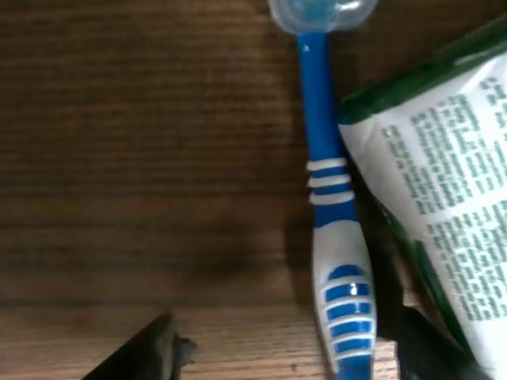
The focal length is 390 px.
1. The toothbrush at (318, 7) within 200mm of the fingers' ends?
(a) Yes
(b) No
a
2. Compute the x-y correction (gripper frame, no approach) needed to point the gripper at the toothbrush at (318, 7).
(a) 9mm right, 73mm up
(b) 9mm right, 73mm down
a
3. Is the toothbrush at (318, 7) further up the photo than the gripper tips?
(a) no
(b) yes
b
